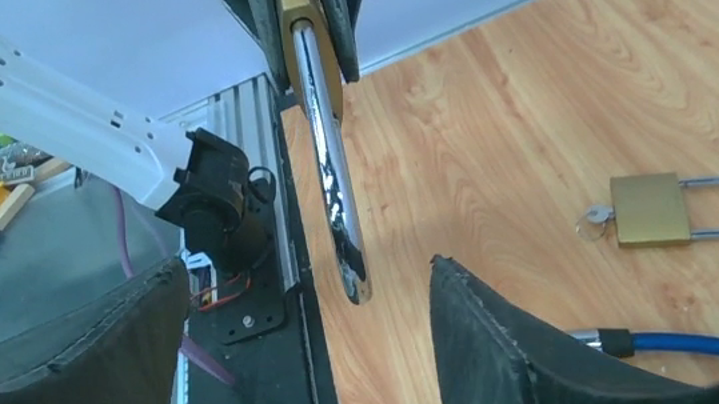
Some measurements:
Q: Lateral offset direction of the brass padlock relative to the TCP: left or right?
A: Right.
Q: Determine the axial distance between the fingertips and the brass padlock. No need to be exact.
A: 20 cm.
